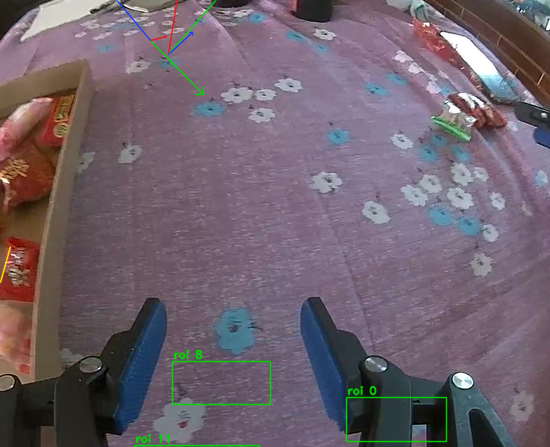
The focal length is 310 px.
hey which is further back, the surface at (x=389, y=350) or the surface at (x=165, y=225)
The surface at (x=165, y=225)
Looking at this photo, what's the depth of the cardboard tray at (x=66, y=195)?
16.0 cm
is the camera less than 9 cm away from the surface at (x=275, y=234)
Nope
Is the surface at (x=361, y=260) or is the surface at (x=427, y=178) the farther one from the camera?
The surface at (x=427, y=178)
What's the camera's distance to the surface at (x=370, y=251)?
18.1 cm
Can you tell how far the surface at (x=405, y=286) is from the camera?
17.1 cm
